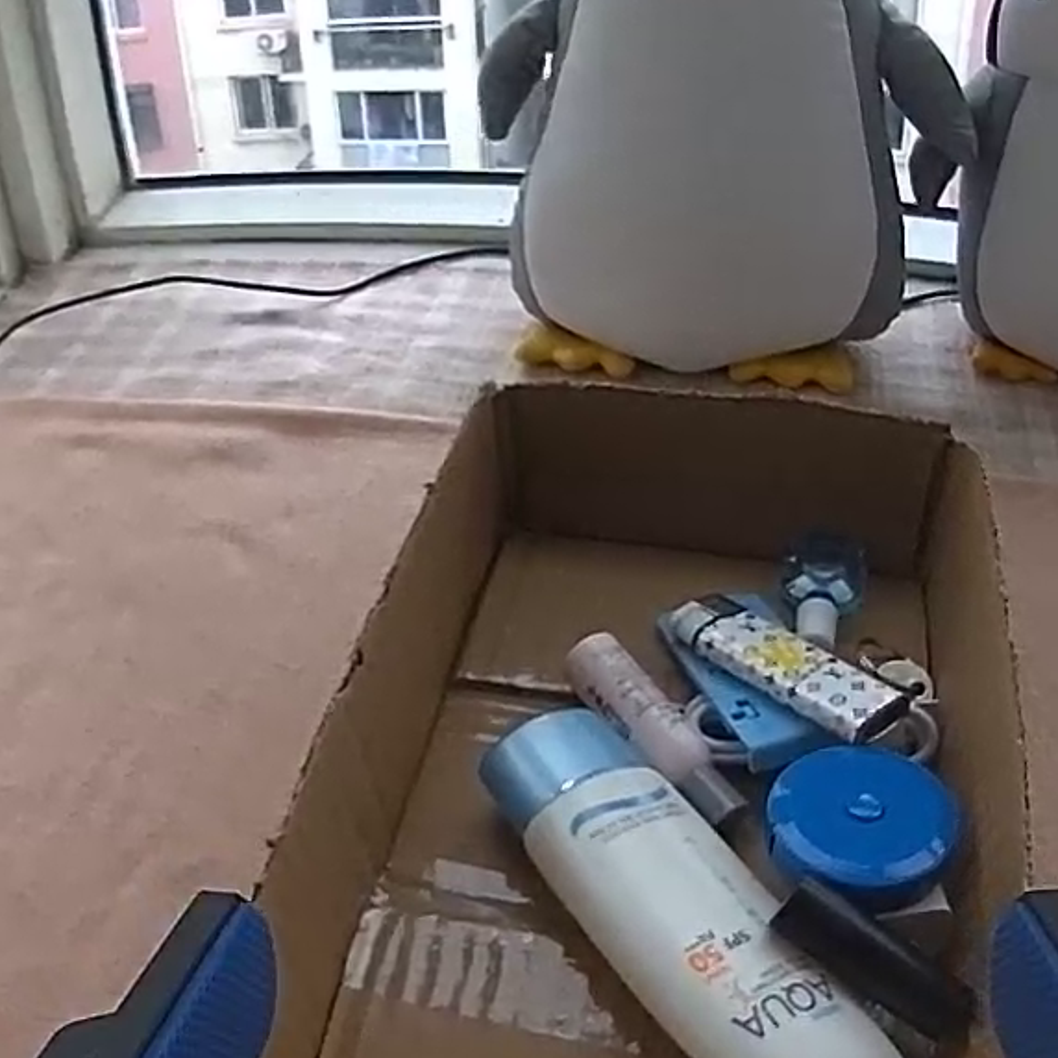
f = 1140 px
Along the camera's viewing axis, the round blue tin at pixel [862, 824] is 0.280 meters out.
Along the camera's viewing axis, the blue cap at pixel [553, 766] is 0.306 meters out.
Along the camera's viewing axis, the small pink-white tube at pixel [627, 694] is 0.335 meters out.
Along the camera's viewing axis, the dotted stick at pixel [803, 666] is 0.328 meters out.
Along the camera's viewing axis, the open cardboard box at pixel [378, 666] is 0.306 meters out.
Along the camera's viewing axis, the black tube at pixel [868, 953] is 0.257 meters out.
